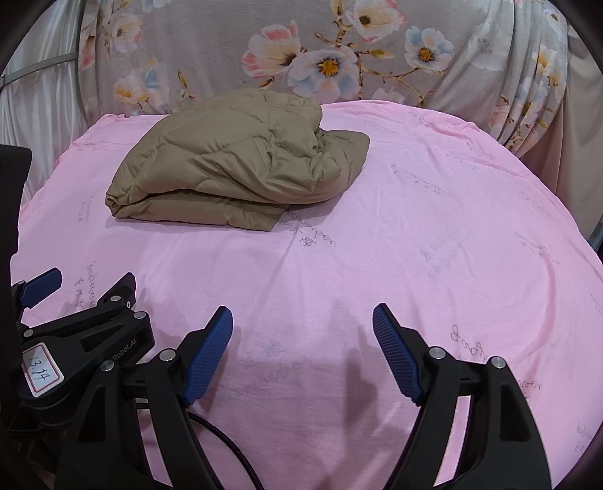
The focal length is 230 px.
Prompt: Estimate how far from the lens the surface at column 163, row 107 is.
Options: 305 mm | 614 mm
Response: 614 mm

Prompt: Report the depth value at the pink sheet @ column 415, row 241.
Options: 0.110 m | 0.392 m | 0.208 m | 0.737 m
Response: 0.208 m

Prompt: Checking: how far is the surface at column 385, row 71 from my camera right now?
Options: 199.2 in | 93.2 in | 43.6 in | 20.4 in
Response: 20.4 in

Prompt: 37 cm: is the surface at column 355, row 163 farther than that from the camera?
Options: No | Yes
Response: No

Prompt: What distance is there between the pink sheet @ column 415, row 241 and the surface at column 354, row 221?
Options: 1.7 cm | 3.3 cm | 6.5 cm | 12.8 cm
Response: 6.5 cm

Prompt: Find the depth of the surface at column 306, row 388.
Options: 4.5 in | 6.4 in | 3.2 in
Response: 4.5 in

